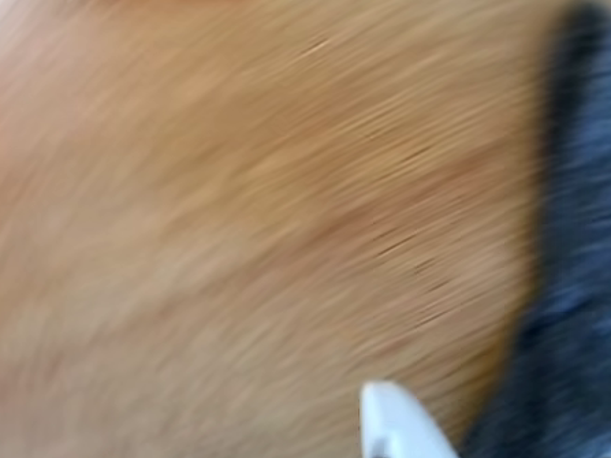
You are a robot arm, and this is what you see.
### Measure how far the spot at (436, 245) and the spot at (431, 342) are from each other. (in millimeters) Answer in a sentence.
distance from the spot at (436, 245) to the spot at (431, 342) is roughly 38 millimetres

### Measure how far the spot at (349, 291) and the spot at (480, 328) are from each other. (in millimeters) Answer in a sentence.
distance from the spot at (349, 291) to the spot at (480, 328) is roughly 52 millimetres

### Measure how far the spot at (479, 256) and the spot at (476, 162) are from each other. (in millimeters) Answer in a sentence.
distance from the spot at (479, 256) to the spot at (476, 162) is roughly 38 millimetres

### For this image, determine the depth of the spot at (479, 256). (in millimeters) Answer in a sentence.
The z-distance from the camera to the spot at (479, 256) is 131 millimetres.

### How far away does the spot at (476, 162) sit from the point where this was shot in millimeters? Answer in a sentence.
The depth of the spot at (476, 162) is 130 millimetres.

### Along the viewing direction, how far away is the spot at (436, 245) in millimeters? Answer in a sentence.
Judging by eye, the spot at (436, 245) is 133 millimetres from the camera.

